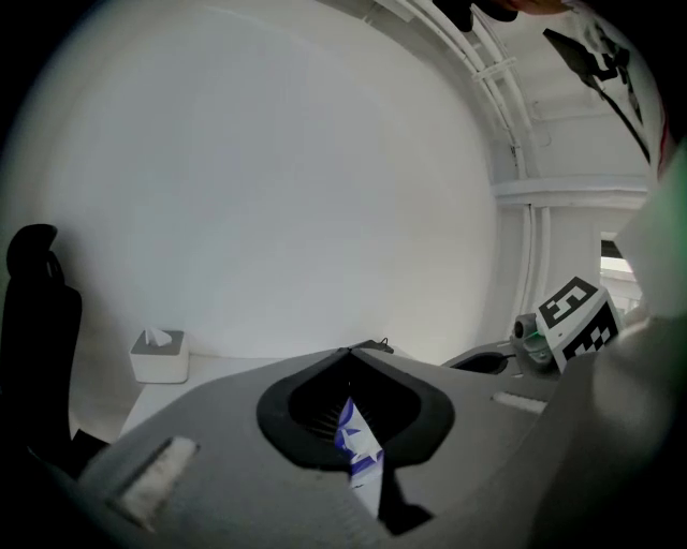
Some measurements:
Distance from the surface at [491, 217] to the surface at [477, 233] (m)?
~0.432 metres

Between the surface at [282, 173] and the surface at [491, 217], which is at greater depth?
The surface at [491, 217]

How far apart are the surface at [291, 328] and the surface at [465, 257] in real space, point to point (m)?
~1.027 metres

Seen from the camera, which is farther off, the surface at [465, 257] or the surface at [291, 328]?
The surface at [465, 257]

